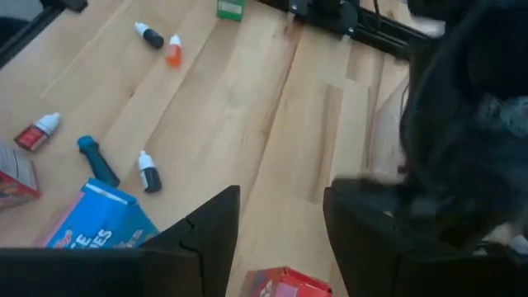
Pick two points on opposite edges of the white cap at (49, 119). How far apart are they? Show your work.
Real size ≈ 2.2 cm
Edge pixels: (42, 130), (54, 113)
Size in pixels = sqrt((54 - 42)^2 + (130 - 113)^2) = 21 px
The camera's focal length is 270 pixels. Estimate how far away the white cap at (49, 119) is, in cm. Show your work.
Distance = focal length * real size / size in pixels = 270 * 2.2 / 21 = 28.3 cm
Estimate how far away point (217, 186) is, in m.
0.316
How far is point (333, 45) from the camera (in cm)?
47.3
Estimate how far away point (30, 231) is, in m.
0.255
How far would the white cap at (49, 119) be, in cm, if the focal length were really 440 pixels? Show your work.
Distance = focal length * real size / size in pixels = 440 * 2.2 / 21 = 46.1 cm
